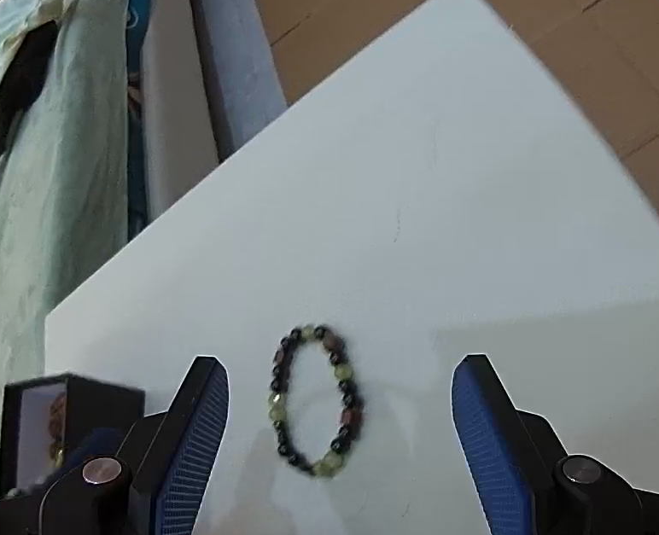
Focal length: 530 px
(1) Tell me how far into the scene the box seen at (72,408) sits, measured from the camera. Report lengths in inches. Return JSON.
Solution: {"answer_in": 10.8}
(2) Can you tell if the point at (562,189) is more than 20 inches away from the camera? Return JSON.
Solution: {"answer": false}
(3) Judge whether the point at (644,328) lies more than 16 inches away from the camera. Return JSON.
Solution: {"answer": false}
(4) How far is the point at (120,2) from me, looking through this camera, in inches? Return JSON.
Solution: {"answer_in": 35.7}
